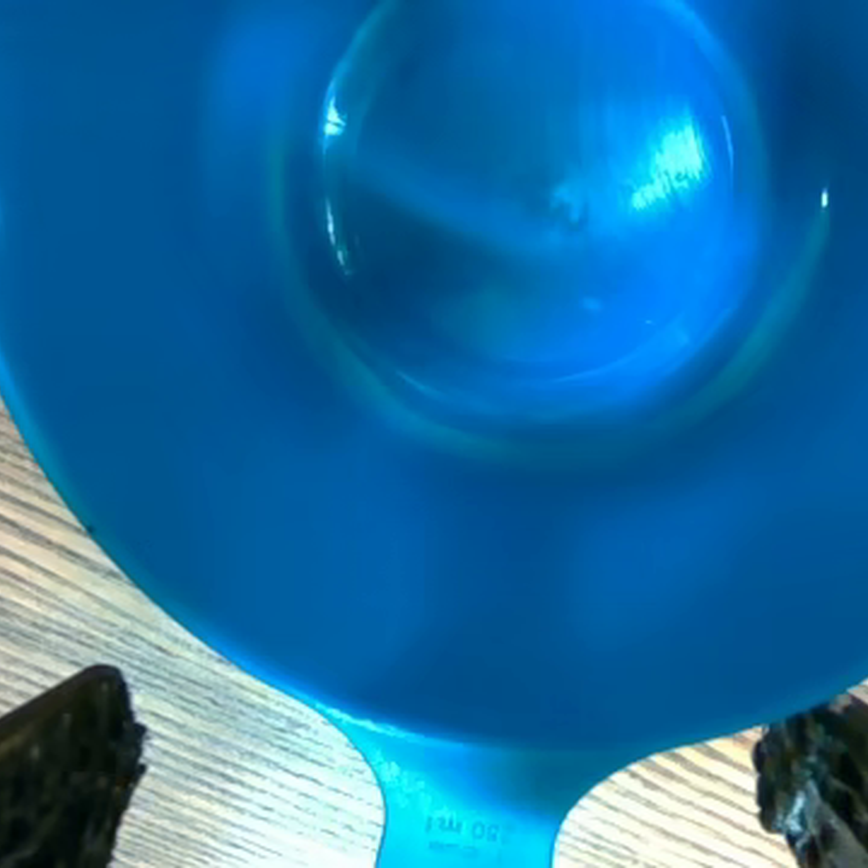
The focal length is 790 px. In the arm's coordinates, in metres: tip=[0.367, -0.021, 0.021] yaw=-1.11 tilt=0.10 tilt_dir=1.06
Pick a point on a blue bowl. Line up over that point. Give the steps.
Blue bowl: pixel (584, 341)
Spot straight below the gripper: (458, 712)
Gap right in the picture ≈ 0.015 m
Gap up in the picture ≈ 0.039 m
Picture right, in the arm's axes = (cos(yaw), sin(yaw)) = (cos(-1.11), sin(-1.11)) = (0.445, -0.896)
Picture up, in the arm's axes = (-sin(yaw), cos(yaw)) = (0.896, 0.445)
Move = gap right × picture right + gap up × picture up = 0.015 × (0.445, -0.896) + 0.039 × (0.896, 0.445) = (0.042, 0.004) m
Goal = tip + move = (0.367, -0.021) + (0.042, 0.004) = (0.409, -0.017) m
Length of the move = √(0.042² + 0.004²) = 0.042 m
Lined up before moving (within 0.02 m)? 0.042 ≥ 0.02, so no
